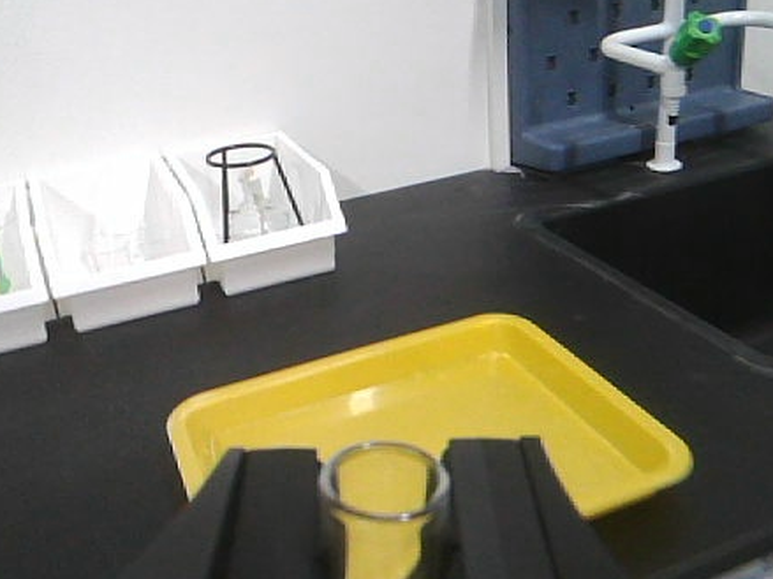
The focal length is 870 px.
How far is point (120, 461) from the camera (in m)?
0.710
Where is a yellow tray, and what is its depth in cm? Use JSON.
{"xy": [481, 375], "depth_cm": 78.0}
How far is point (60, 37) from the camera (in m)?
1.004
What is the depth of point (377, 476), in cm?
11.6
